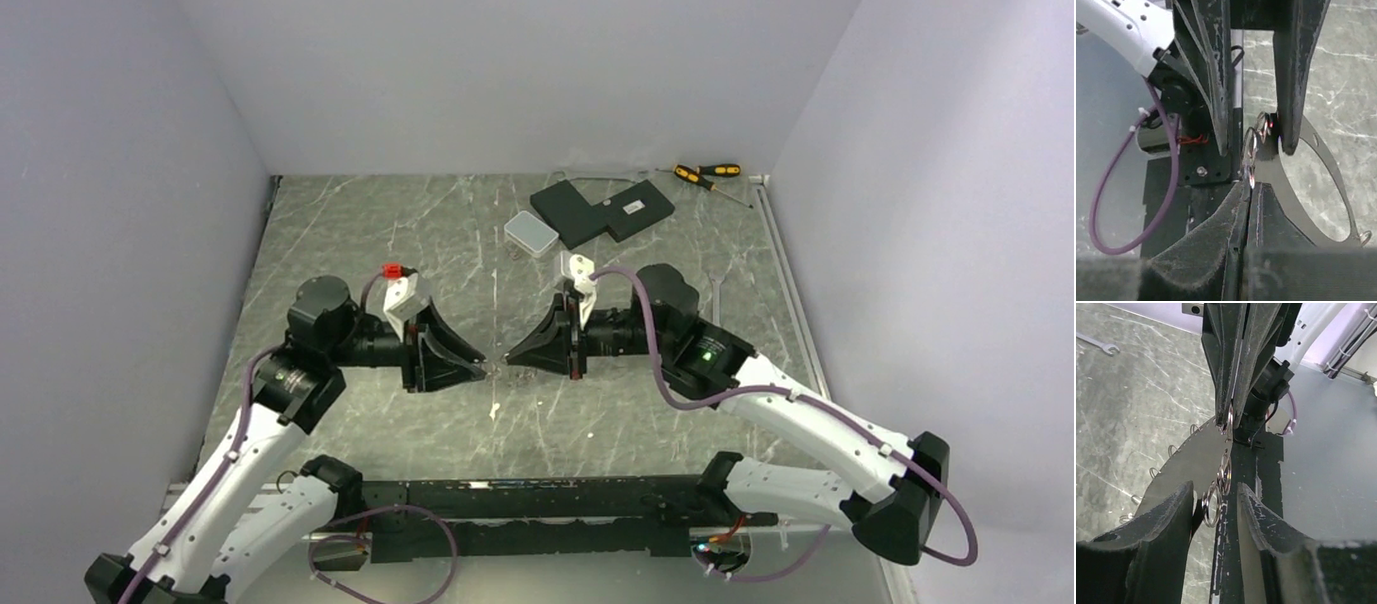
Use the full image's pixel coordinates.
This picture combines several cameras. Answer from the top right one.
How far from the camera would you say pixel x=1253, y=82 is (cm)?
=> 59.2 centimetres
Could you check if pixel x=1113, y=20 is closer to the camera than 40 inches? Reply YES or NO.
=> YES
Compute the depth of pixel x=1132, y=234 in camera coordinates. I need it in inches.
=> 20.0 inches
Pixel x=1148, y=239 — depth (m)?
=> 0.497 metres
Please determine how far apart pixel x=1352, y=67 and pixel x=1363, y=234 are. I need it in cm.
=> 24.4 centimetres
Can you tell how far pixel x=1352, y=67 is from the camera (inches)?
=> 21.9 inches
